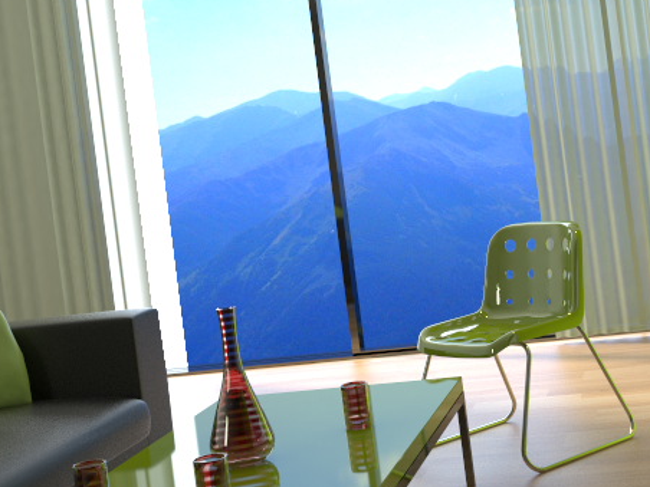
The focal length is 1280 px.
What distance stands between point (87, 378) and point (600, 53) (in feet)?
9.94

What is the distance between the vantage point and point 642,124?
20.3ft

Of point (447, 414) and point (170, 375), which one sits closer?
point (447, 414)

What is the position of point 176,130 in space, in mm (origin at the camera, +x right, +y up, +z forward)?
(-1464, 1129, 12718)

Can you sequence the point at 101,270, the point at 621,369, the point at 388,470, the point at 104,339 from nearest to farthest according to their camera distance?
the point at 388,470 < the point at 104,339 < the point at 621,369 < the point at 101,270

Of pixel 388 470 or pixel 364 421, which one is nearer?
pixel 388 470

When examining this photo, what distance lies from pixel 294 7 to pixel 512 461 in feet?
30.0

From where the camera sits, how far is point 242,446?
3.26 m

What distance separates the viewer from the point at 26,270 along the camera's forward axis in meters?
7.13

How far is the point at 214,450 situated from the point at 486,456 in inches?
56.1

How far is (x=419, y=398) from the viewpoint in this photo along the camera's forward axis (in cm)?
383

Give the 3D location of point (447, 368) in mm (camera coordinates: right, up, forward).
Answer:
(594, -599, 6170)

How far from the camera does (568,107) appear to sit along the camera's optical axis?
20.6 feet

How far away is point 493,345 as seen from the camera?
4.18 meters

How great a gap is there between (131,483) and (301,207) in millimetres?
9744

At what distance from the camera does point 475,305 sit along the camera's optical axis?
508 inches

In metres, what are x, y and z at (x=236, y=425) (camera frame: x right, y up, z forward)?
(-0.22, -0.45, 3.27)

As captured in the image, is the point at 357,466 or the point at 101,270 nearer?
the point at 357,466

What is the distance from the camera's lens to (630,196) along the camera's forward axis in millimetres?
6240

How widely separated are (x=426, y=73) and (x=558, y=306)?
8503mm

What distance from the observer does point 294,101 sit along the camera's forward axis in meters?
12.9

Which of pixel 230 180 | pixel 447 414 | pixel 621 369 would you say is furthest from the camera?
pixel 230 180

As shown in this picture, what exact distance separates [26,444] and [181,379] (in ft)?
9.91
